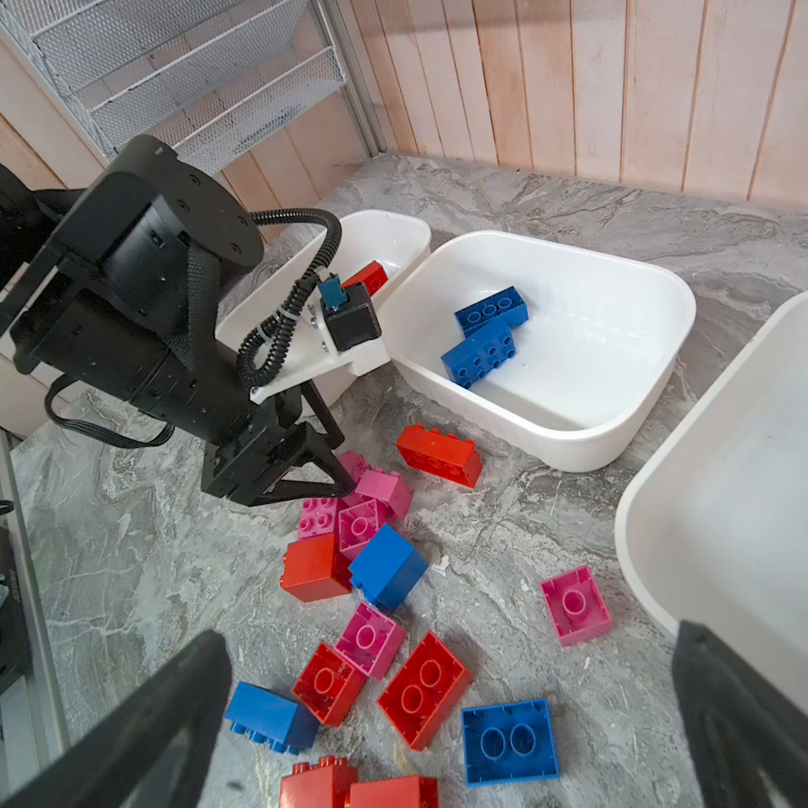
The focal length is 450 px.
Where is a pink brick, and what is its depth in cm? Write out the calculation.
Position in the image: (576, 607)
Edge pixels: (551, 616), (600, 597)
Size in pixels = sqrt((600 - 551)^2 + (616 - 597)^2) = 53 px
Actual size ≈ 3.2 cm
Distance = focal length * actual size / size in pixels = 450 * 3.2 / 53 = 27.2 cm
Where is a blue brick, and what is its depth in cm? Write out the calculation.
Position in the image: (508, 742)
Edge pixels: (464, 747), (552, 738)
Size in pixels = sqrt((552 - 464)^2 + (747 - 738)^2) = 88 px
Actual size ≈ 4.8 cm
Distance = focal length * actual size / size in pixels = 450 * 4.8 / 88 = 24.5 cm
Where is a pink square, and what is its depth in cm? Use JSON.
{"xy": [361, 523], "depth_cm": 34.4}
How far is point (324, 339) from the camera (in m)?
0.277
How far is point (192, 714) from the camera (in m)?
0.080
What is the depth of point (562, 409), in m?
0.368
